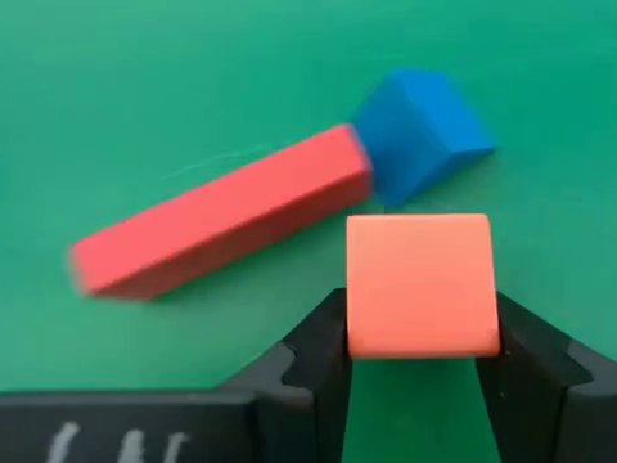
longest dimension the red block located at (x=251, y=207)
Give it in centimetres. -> My estimate is 7 centimetres.
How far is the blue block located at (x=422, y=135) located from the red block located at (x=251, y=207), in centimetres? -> It comes to 5 centimetres.
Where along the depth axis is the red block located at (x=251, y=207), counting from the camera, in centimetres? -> Around 10 centimetres.
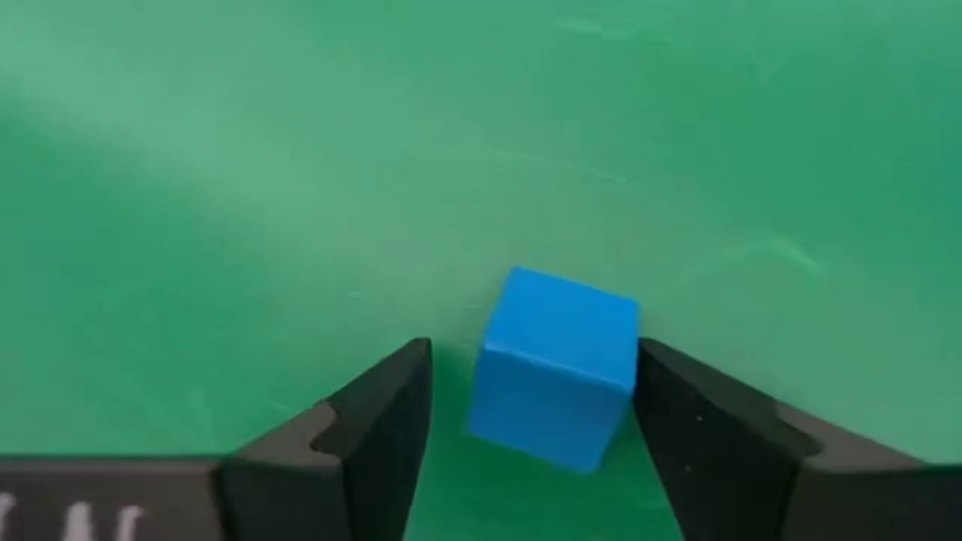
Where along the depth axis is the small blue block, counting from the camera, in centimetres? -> Around 9 centimetres.
